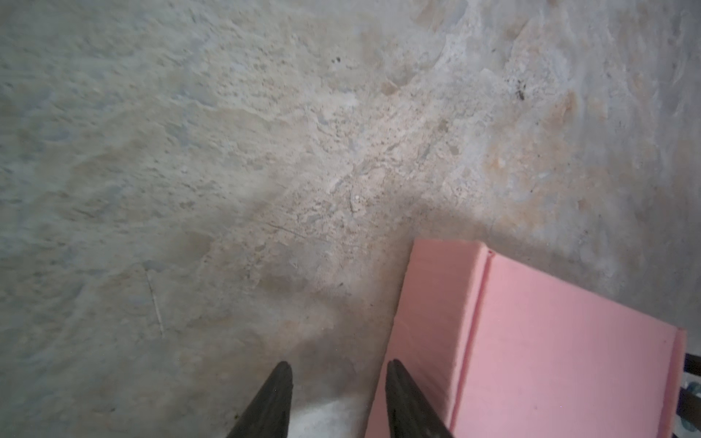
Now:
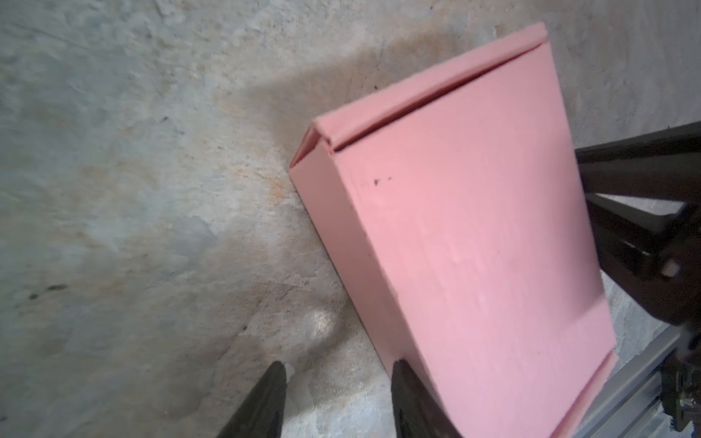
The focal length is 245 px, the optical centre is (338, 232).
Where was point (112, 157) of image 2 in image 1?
[305, 313]
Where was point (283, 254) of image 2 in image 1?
hidden
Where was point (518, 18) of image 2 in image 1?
[596, 194]
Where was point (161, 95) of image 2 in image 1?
[342, 267]
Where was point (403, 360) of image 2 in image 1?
on the gripper
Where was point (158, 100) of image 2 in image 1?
[340, 271]
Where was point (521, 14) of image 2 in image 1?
[599, 190]
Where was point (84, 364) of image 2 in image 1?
out of view
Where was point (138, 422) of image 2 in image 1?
out of view
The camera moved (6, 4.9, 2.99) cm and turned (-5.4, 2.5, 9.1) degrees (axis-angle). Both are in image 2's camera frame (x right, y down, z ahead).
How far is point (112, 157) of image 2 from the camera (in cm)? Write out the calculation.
Match in image 1: (305, 313)
Lens distortion: small
Without the rotation = (305, 313) rotated by (5.4, -2.5, -9.1) degrees = (306, 293)
Shift in x = 306 − 112 = 194 px
Pixels from centre = 306 − 338 = -32 px
Depth = (focal length × move right − pixels from centre × move ahead) / shift = (245 × 6 − (-32) × 2.99) / 194 = (1470 − (-95.68)) / 194 = 1565.68 / 194 = 8.1 cm
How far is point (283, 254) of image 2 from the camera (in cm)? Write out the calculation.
Match in image 1: hidden, so can't triangulate
Estimated depth ≈ 10.2 cm
